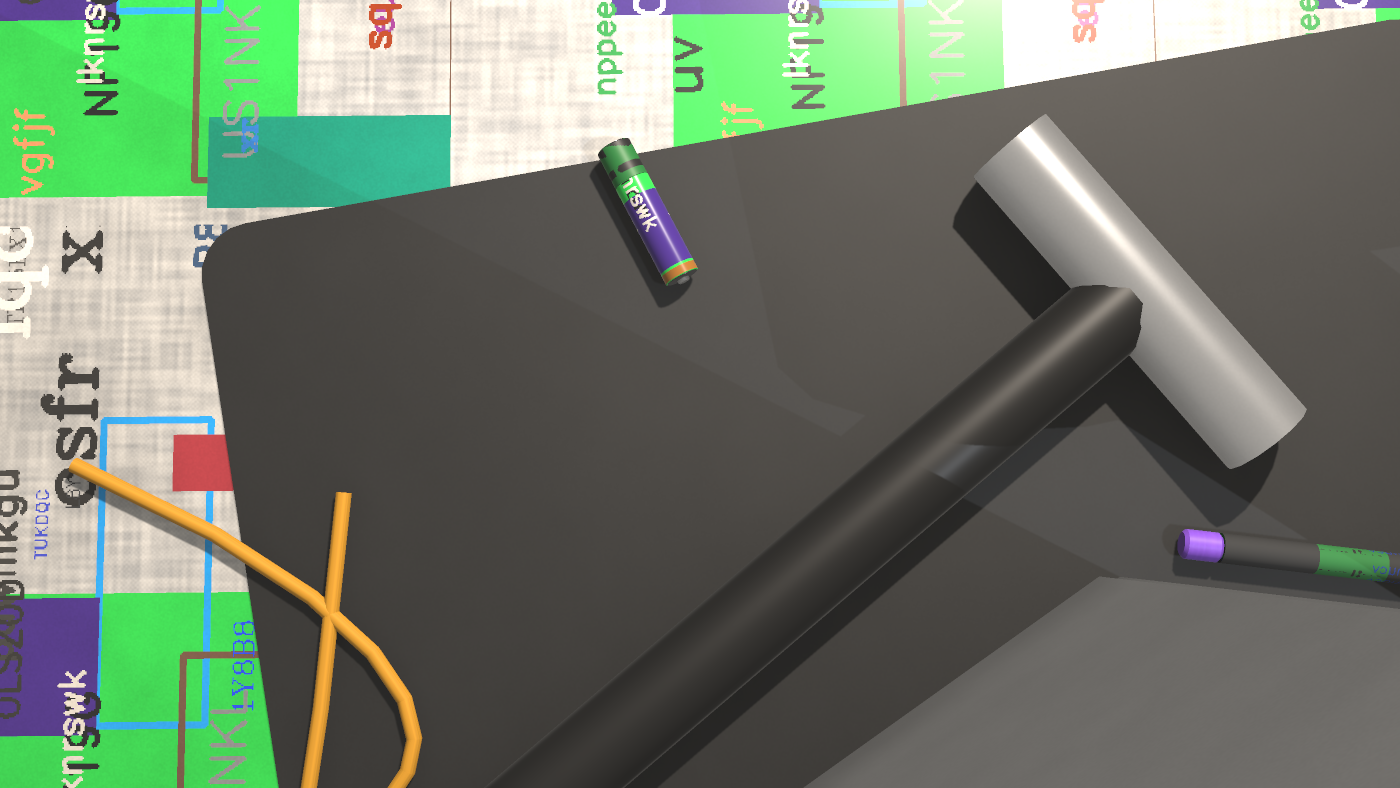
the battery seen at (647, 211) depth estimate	419 millimetres.
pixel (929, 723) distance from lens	386 millimetres.
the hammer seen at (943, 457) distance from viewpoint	397 millimetres.
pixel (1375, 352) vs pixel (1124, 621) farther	Pixel (1375, 352).
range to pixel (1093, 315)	401 millimetres.
